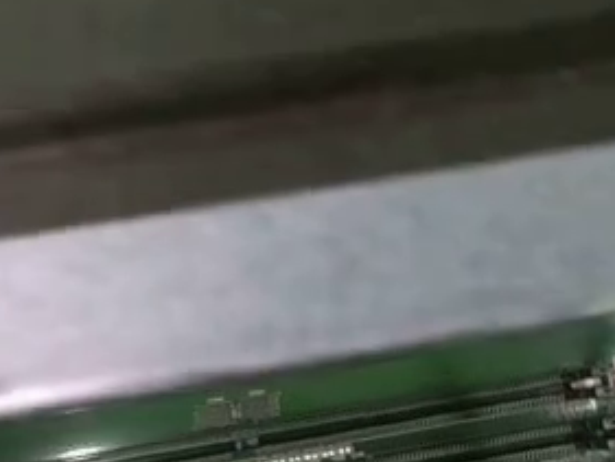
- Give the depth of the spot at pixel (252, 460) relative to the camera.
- 6.9 in
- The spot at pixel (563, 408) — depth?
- 6.9 in
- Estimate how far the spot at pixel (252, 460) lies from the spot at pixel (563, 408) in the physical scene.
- 2.6 in
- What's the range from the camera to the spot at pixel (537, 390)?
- 7.0 in
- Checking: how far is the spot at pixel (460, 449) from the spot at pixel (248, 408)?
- 1.8 in
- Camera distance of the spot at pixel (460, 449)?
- 6.9 in
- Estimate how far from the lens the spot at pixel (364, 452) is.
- 6.9 in
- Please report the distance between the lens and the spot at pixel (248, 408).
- 7.0 in
